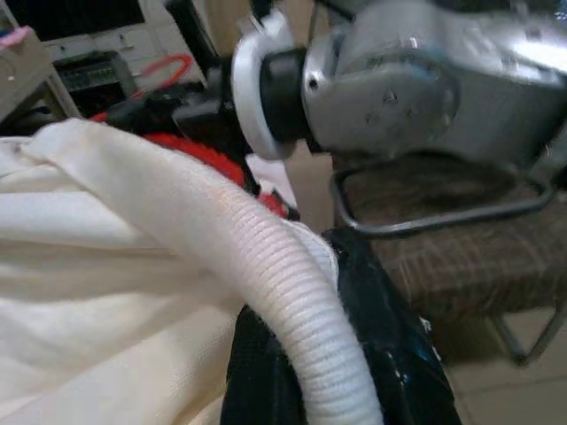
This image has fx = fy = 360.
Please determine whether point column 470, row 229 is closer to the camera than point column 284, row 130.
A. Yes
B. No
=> B
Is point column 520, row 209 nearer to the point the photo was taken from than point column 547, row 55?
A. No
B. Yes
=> A
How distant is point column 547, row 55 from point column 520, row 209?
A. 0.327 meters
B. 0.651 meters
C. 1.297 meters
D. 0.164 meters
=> B
